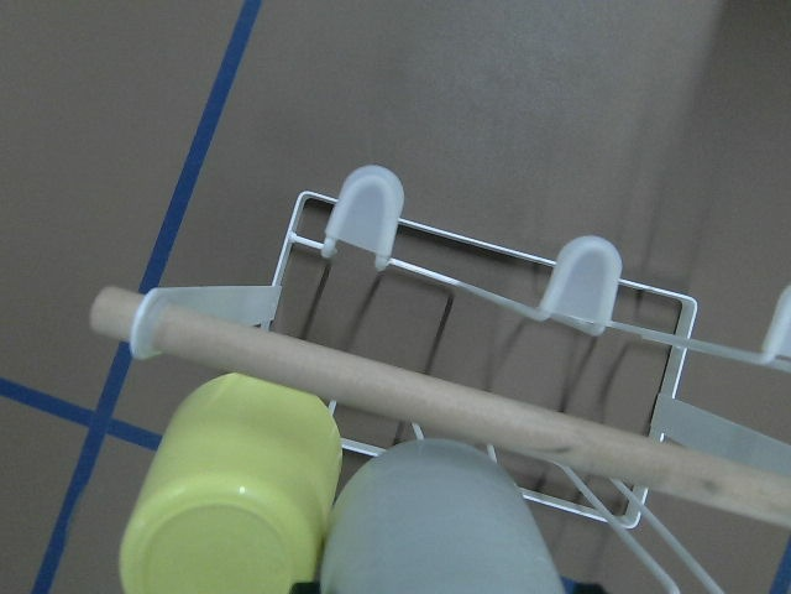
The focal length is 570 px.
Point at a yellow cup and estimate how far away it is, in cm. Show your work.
Pixel: (229, 519)
Edge pixels: (147, 475), (326, 519)
Size in pixels = sqrt((326 - 147)^2 + (519 - 475)^2) = 184 px
True size ≈ 5.9 cm
Depth = focal length * true size / size in pixels = 570 * 5.9 / 184 = 18.3 cm
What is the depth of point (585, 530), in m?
0.327
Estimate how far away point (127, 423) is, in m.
0.328
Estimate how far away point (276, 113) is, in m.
0.326
